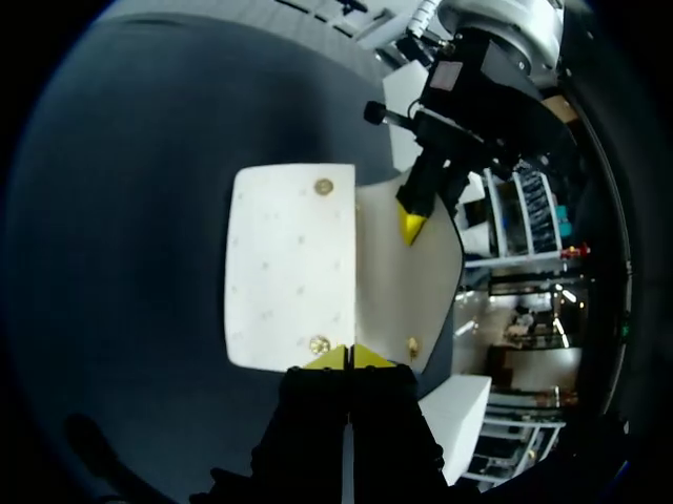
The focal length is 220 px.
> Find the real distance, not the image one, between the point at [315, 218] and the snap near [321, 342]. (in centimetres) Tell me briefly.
From the point at [315, 218] to the snap near [321, 342] it is 11.4 cm.
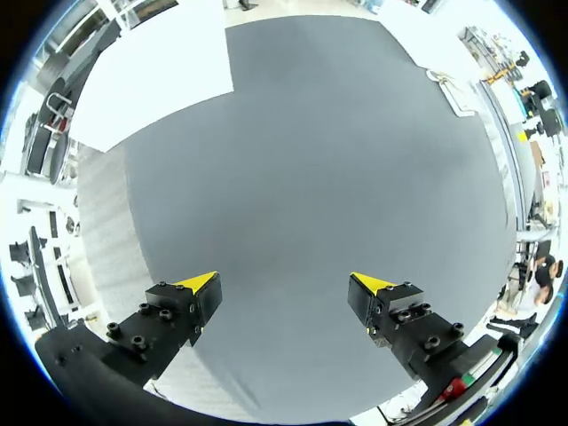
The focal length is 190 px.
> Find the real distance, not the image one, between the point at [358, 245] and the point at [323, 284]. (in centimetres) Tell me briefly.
From the point at [358, 245] to the point at [323, 284] it is 9.3 cm.
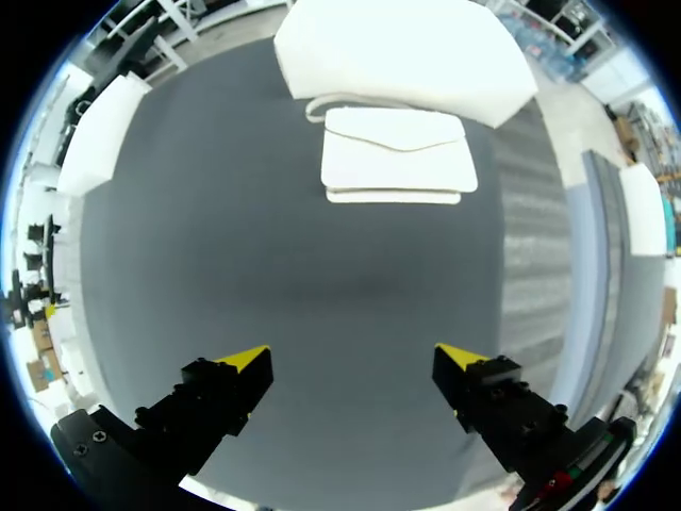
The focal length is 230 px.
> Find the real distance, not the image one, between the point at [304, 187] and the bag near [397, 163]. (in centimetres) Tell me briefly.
From the point at [304, 187] to the bag near [397, 163] it is 14.0 cm.
